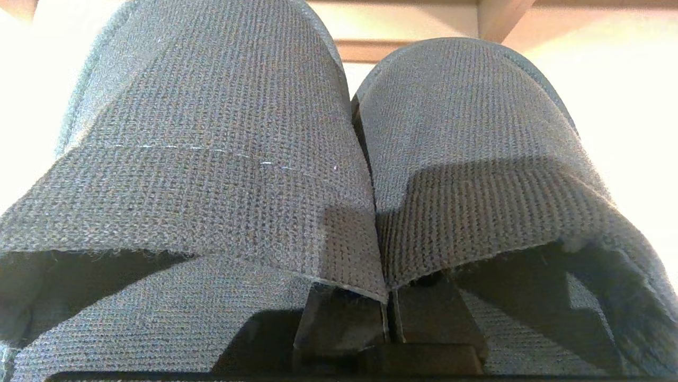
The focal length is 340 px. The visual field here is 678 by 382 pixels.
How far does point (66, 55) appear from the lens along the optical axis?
657 millimetres

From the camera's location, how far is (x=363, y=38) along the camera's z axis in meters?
0.578

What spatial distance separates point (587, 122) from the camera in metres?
0.614
